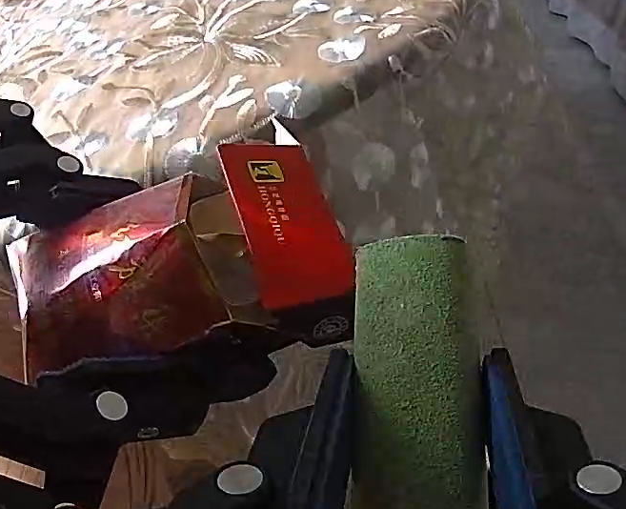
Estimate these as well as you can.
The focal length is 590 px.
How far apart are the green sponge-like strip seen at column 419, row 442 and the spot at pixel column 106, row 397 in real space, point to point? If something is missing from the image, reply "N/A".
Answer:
66 millimetres
